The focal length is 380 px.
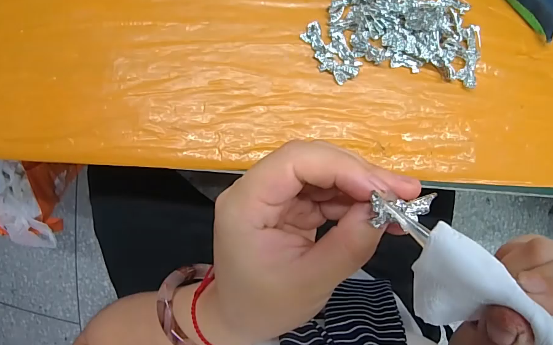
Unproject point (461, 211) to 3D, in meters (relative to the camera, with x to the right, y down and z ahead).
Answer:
(0.559, 0.118, 1.049)

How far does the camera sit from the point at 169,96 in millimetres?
283

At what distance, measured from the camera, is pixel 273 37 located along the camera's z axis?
0.936ft

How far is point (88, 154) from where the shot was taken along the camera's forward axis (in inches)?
10.98

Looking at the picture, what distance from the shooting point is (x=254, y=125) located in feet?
0.93

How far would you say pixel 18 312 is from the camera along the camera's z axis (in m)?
1.03

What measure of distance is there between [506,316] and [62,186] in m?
0.89

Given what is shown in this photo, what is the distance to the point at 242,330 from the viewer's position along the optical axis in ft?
0.59

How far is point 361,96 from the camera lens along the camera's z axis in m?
0.29

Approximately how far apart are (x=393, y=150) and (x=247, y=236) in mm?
176

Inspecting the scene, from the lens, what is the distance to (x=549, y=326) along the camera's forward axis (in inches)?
3.06

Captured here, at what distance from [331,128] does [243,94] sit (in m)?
0.07

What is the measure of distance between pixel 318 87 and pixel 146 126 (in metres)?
0.14

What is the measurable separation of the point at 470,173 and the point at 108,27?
328 mm

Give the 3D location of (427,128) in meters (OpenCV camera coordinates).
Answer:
(0.121, -0.036, 0.287)

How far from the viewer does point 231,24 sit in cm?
28.4

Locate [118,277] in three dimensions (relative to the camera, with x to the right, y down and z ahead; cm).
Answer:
(-21.8, 14.2, 47.2)
